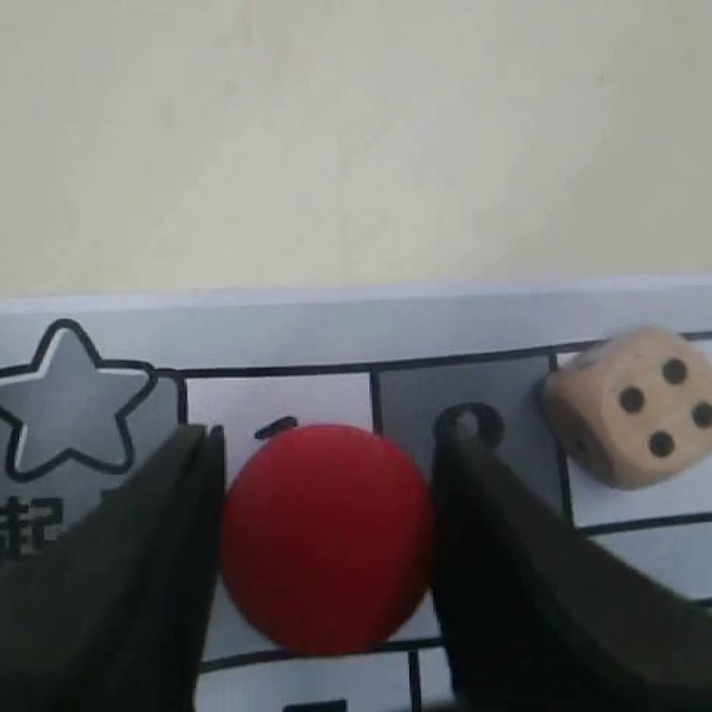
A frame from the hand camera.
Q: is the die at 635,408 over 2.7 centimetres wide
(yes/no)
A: yes
